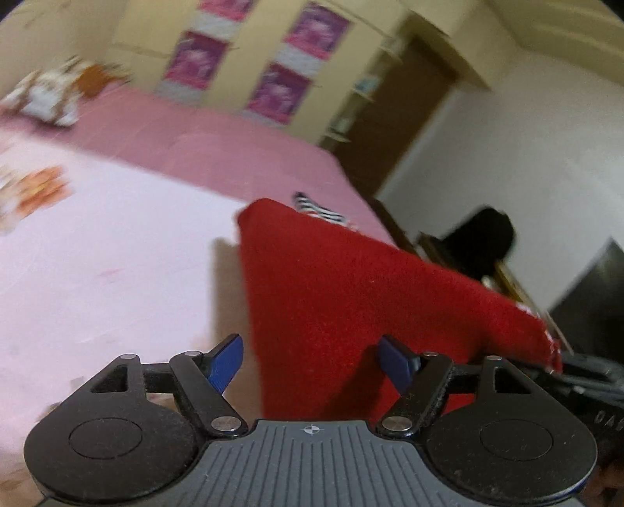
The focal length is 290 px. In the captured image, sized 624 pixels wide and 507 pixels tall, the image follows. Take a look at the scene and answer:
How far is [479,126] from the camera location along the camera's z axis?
2.39 m

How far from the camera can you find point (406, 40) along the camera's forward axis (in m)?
2.16

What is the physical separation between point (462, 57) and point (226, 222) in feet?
10.12

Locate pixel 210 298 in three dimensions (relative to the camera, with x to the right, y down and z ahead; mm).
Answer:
(-83, 22, 229)

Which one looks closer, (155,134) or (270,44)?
(155,134)

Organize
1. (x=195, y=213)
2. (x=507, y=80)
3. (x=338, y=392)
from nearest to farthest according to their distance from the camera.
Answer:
(x=338, y=392), (x=195, y=213), (x=507, y=80)

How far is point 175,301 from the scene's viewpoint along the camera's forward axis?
0.21 metres

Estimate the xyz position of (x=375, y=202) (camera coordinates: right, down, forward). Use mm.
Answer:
(793, -868, 3551)

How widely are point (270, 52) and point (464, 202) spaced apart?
2195 mm

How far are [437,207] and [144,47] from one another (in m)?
3.09

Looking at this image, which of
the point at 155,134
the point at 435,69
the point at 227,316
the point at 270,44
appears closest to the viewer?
the point at 227,316

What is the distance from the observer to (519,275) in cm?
193.1

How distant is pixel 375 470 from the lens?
4.8 cm

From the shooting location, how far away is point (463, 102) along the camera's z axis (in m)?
2.58

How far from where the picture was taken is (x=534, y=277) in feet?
5.91

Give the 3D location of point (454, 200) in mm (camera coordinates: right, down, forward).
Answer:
(1422, -711, 2623)

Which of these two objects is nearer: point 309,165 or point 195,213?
point 195,213

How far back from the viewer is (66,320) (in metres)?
0.14

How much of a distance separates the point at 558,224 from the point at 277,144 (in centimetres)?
214.2

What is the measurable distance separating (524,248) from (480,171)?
0.91 meters

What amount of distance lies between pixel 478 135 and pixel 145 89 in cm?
309.2

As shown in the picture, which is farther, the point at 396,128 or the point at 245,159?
the point at 396,128

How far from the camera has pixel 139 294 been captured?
0.19m
